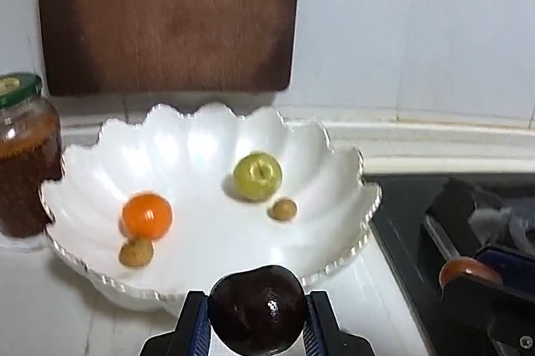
If every pixel's x were replaced by width minus x, which side would the white scalloped bowl @ <182, 158> land on, right or left? Format: JSON

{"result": "right"}

Which side should I shove the white scalloped bowl @ <182, 158> from, left or right, so it slides out of the frame across the more distant side edge? Format: JSON

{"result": "left"}

